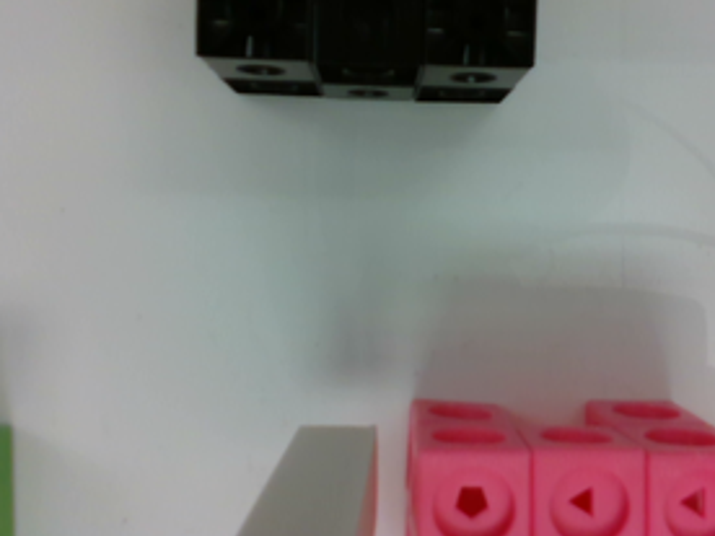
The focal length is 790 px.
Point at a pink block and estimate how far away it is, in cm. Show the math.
Location: (589, 469)
Endpoints: (534, 491), (643, 491)
Span in the image = 643 − 534 = 109 px
True span ≈ 1.9 cm
Depth = focal length × true span / span in the image = 790 × 1.9 / 109 = 13.8 cm
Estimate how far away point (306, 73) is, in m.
0.146
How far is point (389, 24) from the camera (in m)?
0.137
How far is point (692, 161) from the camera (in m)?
0.175
